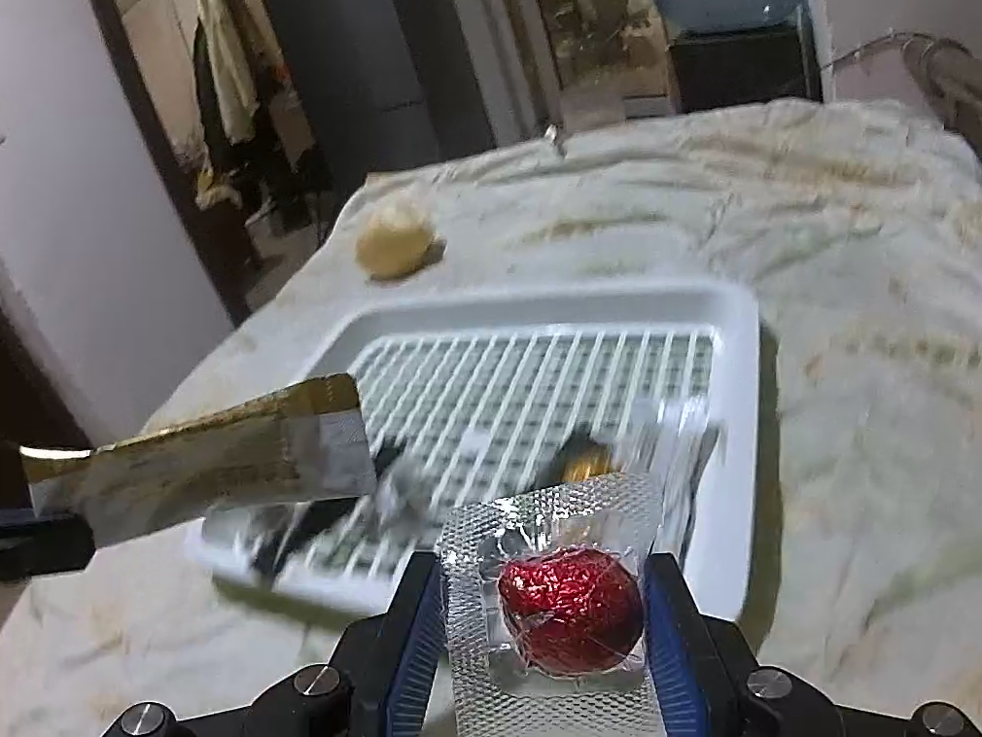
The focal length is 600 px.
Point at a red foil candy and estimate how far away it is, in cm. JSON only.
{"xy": [570, 606], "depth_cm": 10.3}
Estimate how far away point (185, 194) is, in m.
1.55
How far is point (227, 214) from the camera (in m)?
2.94
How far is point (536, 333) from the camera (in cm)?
41.7
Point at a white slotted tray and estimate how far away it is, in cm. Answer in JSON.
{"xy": [478, 382], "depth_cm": 39.2}
